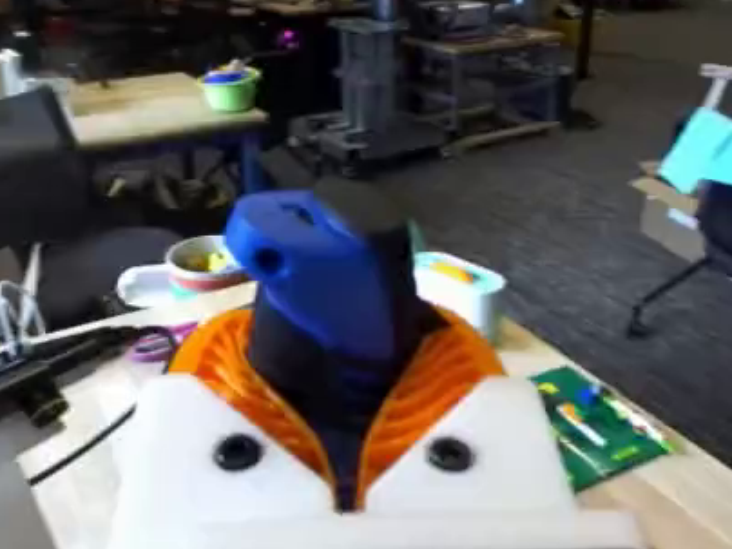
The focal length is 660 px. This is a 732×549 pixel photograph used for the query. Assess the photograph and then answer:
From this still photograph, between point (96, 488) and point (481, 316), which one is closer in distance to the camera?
point (96, 488)

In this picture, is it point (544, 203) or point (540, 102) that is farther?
point (540, 102)

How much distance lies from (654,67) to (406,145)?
3.468m

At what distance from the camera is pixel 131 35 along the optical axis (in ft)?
11.974

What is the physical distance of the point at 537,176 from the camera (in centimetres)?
380.5

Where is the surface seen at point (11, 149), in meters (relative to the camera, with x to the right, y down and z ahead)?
(-0.881, -0.311, 1.605)

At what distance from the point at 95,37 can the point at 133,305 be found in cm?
317.6

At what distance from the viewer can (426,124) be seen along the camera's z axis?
416.8 centimetres

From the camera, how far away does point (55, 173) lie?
1674mm

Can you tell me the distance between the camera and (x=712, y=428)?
209.0cm

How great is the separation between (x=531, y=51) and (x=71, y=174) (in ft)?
11.809

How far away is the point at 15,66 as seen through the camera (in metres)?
1.818

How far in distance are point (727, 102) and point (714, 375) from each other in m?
1.985

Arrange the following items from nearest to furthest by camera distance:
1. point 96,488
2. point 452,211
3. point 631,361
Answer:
point 96,488 → point 631,361 → point 452,211

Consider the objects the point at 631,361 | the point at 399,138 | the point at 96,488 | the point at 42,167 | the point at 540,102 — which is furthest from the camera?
the point at 540,102

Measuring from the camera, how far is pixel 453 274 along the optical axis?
2.852ft

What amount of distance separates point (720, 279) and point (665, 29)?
134.74 inches

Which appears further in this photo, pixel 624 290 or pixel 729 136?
pixel 624 290

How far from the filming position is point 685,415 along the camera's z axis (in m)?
2.133

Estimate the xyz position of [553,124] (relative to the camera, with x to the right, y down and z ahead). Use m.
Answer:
(1.263, -1.019, 4.530)

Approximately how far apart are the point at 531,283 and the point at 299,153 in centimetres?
166.2

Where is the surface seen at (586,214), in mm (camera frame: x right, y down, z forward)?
(1104, -302, 3388)

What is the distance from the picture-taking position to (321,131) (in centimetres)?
386.5
